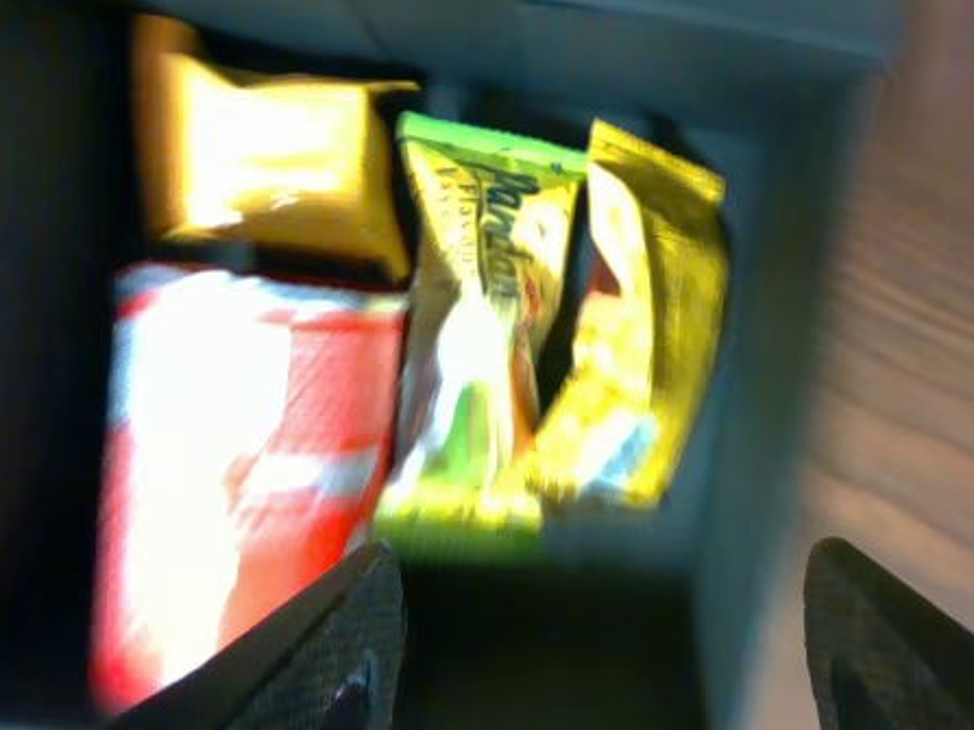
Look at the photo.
[request] Does reaching the yellow packet at <264, 144> mean moving the hand left or right?
[reply] Left.
[request] how much further does the gripper need to advance to be level with the yellow packet at <264, 144>
Measure in centimetres.
[reply] Around 11.9 cm.
[request] Tell me the up/down offset of the yellow packet at <264, 144> relative to the end effector's line of sight in the wrist image. Measure in centimetres.
[reply] 3.9 cm up.
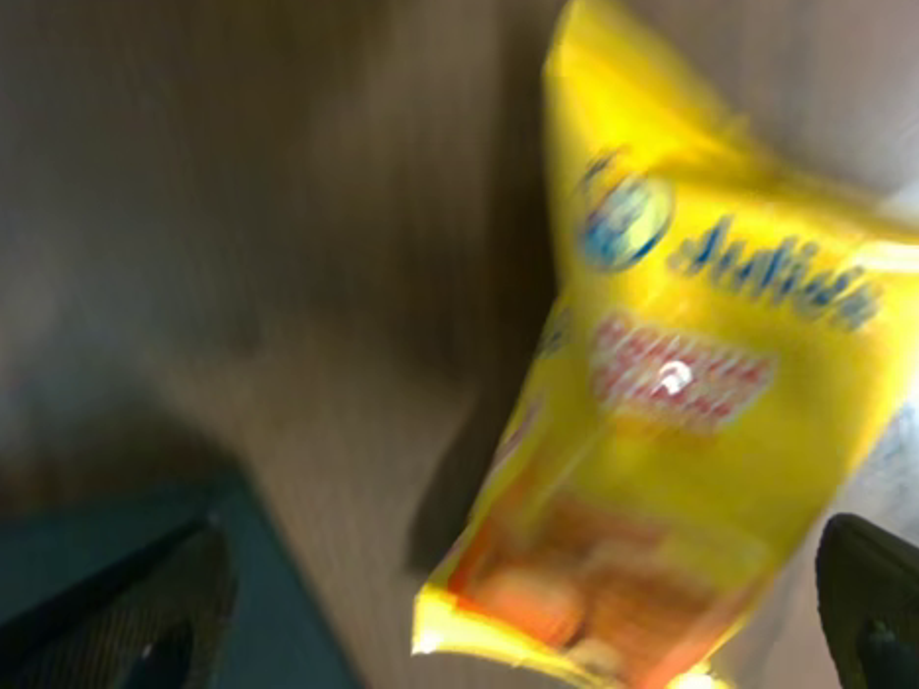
[request] Does reaching the yellow packet mean moving the hand left or right?
[reply] Right.
[request] Tell me the up/down offset of the yellow packet relative to the end effector's line of sight in the wrist image. Measure in centimetres.
[reply] 4.3 cm up.
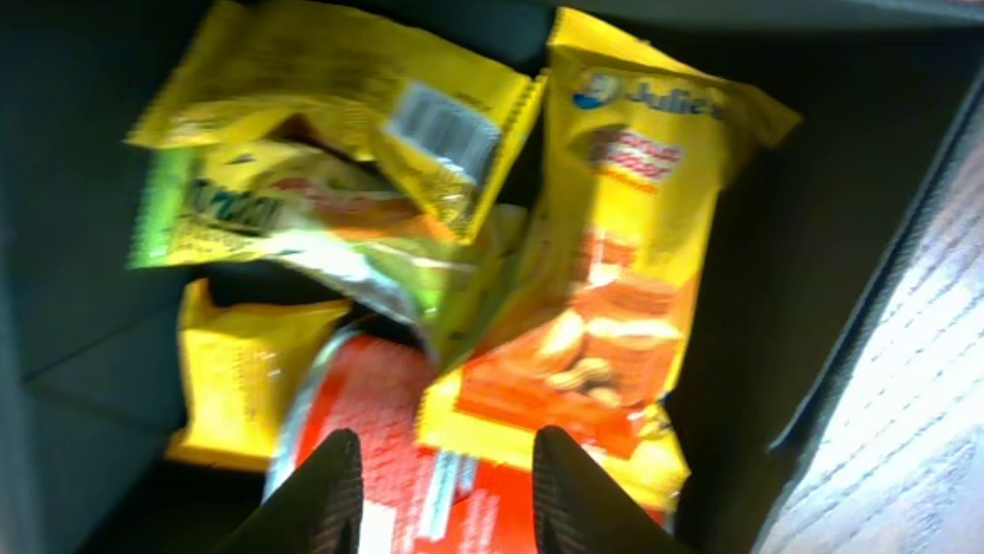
[request] Does reaching the green packet at <262, 198> mean moving the hand left or right?
[reply] Left.
[request] Tell me the up/down offset of the green packet at <262, 198> relative to the end effector's line of sight in the wrist image. Measure in centimetres.
[reply] 2.5 cm up.
